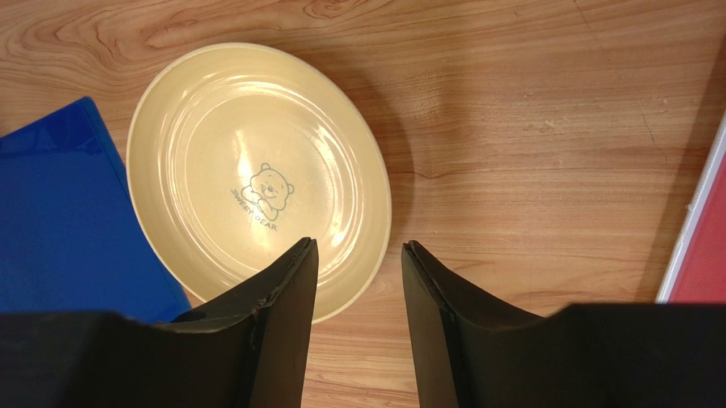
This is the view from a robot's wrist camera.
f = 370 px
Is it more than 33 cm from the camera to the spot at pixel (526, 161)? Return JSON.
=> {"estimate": false}
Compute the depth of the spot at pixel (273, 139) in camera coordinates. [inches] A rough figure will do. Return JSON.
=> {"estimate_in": 10}
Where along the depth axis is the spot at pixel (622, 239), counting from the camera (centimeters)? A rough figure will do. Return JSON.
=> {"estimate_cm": 22}
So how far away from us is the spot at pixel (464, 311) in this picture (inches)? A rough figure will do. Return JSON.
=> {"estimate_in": 3}
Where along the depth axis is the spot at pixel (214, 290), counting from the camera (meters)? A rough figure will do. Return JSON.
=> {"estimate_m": 0.28}
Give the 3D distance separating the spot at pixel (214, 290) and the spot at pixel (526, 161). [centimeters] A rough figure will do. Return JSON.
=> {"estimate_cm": 24}
